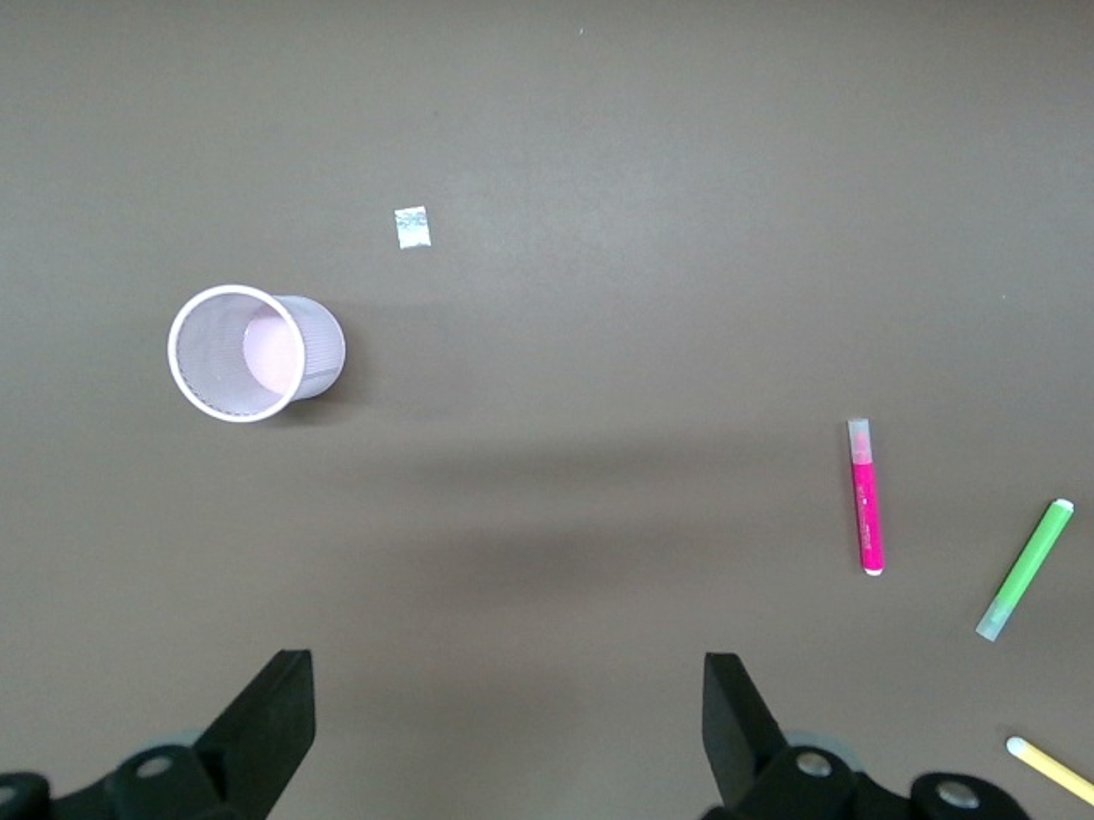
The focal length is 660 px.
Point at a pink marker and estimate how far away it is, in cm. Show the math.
Pixel: (872, 550)
Opposite edges: (858, 418), (874, 575)
Span in pixels = √((874 − 858)² + (575 − 418)²) = 158 px
True span ≈ 13.2 cm
Depth = focal length × true span / span in pixels = 660 × 13.2 / 158 = 55.1 cm
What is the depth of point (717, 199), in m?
0.51
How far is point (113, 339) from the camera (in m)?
0.53
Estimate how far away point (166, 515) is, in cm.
55.1
